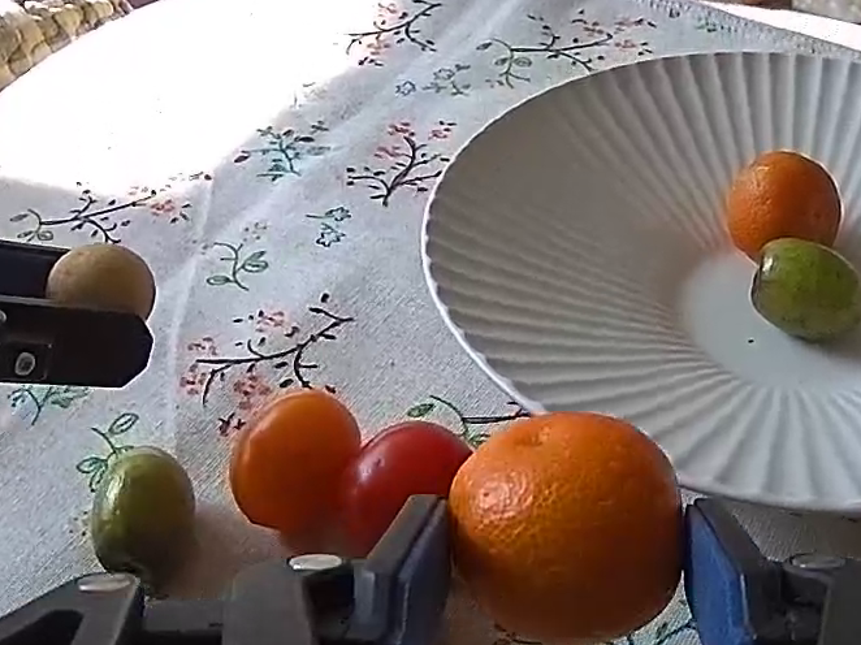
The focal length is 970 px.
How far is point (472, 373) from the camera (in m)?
0.28
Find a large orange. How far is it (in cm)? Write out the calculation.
Location: (569, 506)
Endpoints: (561, 414), (569, 642)
Span in pixels = sqrt((569 - 561)**2 + (642 - 414)**2) = 228 px
Physical span ~ 3.4 cm
Distance from the camera = focal length * physical span / span in pixels = 970 * 3.4 / 228 = 14.5 cm
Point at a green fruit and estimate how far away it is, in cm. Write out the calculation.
Location: (807, 289)
Endpoints: (798, 337), (821, 245)
Span in pixels = sqrt((821 - 798)**2 + (337 - 245)**2) = 95 px
Physical span ~ 2.7 cm
Distance from the camera = focal length * physical span / span in pixels = 970 * 2.7 / 95 = 27.6 cm
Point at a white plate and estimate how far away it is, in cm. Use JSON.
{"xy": [589, 277], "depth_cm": 28.7}
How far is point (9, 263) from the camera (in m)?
0.21
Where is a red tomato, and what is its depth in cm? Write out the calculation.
Location: (410, 459)
Endpoints: (340, 515), (455, 434)
Span in pixels = sqrt((455 - 340)**2 + (515 - 434)**2) = 141 px
Physical span ~ 3.4 cm
Distance from the camera = focal length * physical span / span in pixels = 970 * 3.4 / 141 = 23.4 cm
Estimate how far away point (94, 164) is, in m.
0.37
